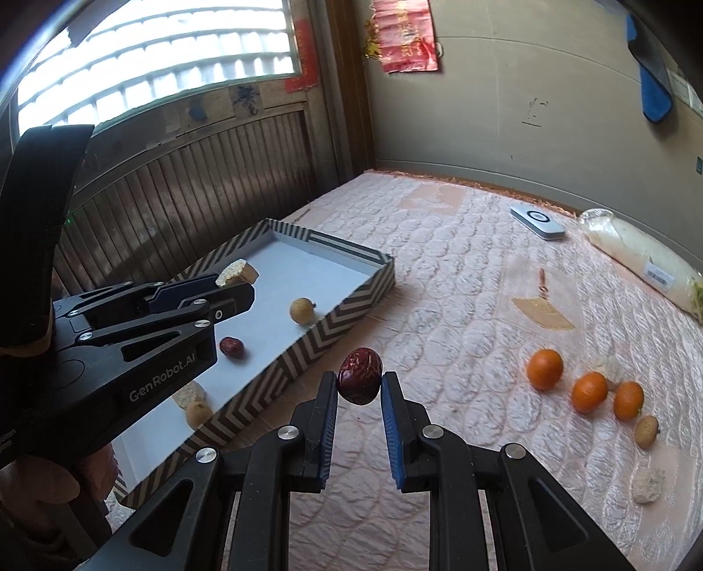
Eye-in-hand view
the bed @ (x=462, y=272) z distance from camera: 0.287 m
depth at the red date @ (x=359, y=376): 0.116 m
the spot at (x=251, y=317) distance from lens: 0.273 m
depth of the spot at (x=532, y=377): 0.168 m
